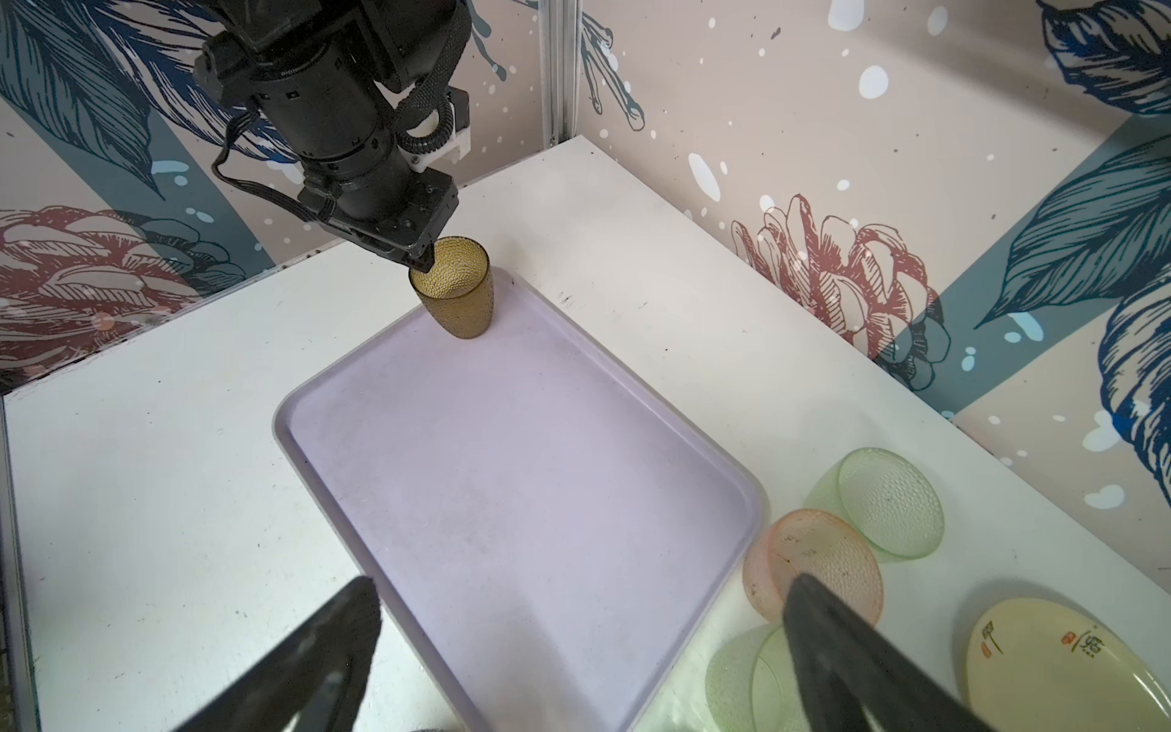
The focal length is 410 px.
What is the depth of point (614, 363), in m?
0.42
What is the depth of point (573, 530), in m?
0.34
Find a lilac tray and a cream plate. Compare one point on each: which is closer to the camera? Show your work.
Lilac tray: at (546, 520), depth ≈ 34.6 cm
Cream plate: at (1055, 674), depth ≈ 30.4 cm
Comparison: 30.4 < 34.6
Closer: cream plate
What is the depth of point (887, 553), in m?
0.27
